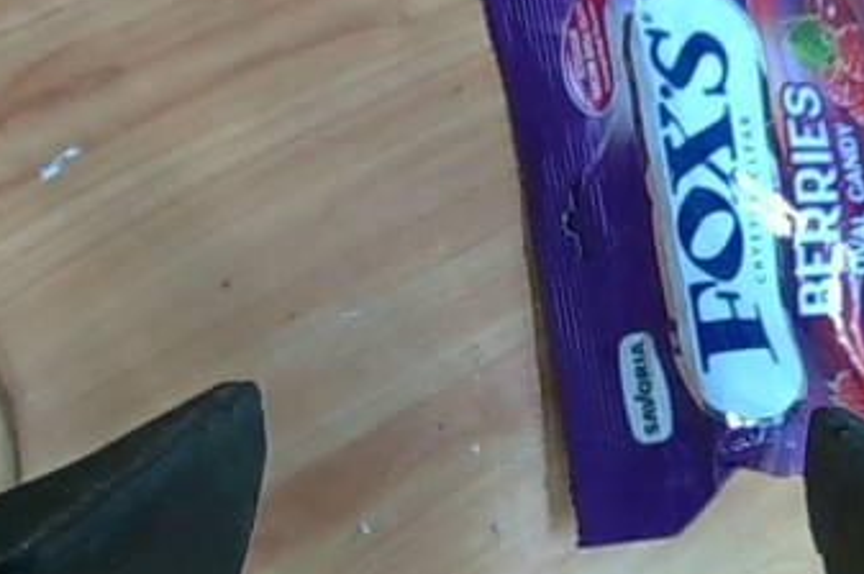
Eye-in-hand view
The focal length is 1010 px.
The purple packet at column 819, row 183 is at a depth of 0.23 m.
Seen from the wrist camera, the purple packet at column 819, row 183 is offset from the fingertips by 0.06 m to the right.
